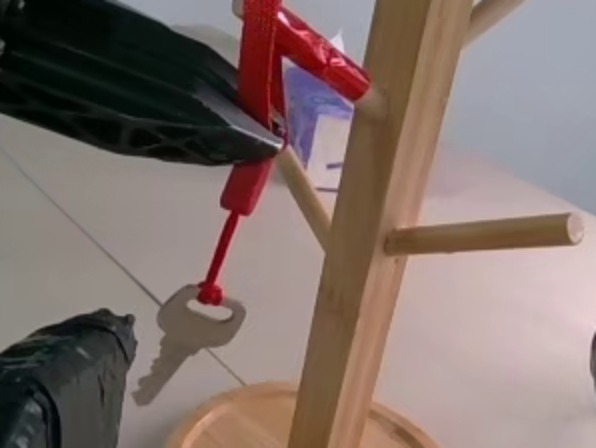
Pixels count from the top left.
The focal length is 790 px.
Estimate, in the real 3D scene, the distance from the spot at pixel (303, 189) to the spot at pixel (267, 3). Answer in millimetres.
approx 76 millimeters

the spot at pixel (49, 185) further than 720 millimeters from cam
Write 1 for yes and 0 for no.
0

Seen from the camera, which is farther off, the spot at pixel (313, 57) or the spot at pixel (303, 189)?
The more distant is the spot at pixel (303, 189).

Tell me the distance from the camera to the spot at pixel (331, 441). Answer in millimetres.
Roughly 262 millimeters.

